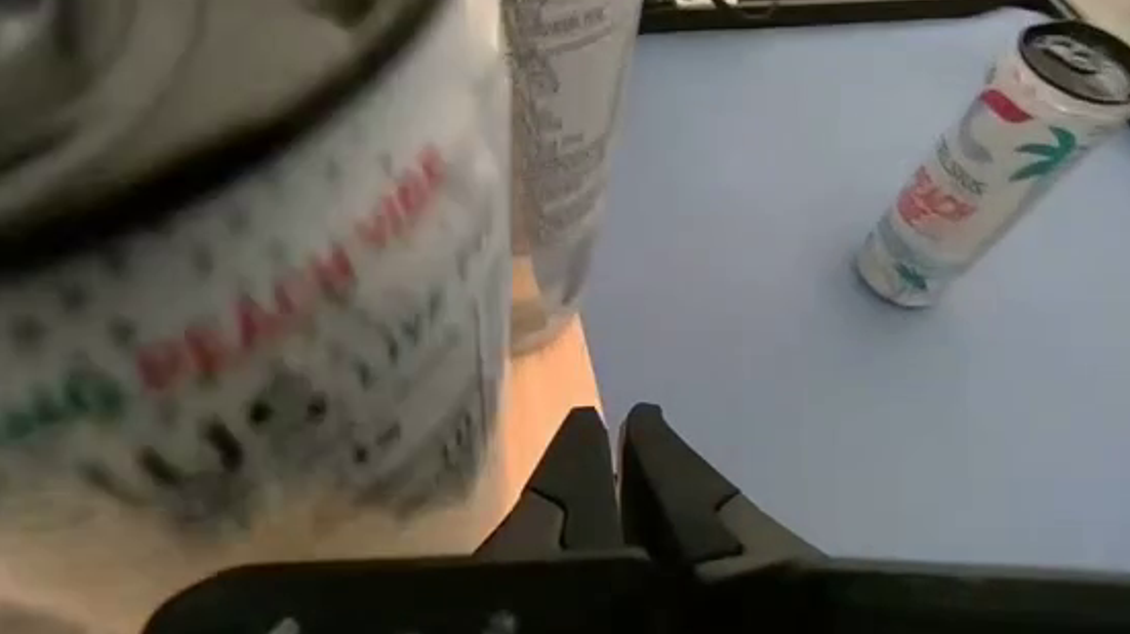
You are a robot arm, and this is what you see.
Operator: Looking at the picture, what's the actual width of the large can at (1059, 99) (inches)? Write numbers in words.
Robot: two inches
